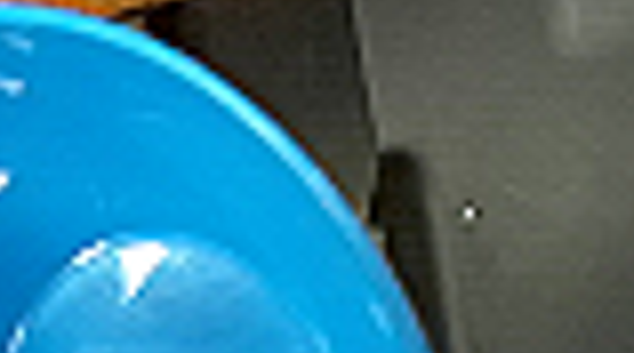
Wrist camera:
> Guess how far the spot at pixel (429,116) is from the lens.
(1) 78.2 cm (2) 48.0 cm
(2)
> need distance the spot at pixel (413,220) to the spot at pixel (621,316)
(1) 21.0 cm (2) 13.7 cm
(2)
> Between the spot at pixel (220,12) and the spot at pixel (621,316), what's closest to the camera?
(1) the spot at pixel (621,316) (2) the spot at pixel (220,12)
(1)
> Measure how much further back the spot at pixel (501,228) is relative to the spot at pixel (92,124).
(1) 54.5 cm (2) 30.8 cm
(2)
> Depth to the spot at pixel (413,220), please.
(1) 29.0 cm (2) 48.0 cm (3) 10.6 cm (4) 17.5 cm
(2)
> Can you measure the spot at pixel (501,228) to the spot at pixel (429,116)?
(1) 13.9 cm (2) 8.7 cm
(2)
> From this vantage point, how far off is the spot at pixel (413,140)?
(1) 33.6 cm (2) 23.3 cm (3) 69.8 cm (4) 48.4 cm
(4)
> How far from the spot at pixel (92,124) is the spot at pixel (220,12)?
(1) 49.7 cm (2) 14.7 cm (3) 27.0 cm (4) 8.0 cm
(1)
